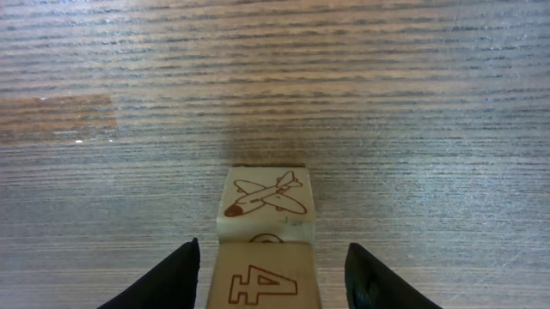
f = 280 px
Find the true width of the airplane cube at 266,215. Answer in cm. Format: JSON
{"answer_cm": 2.9}
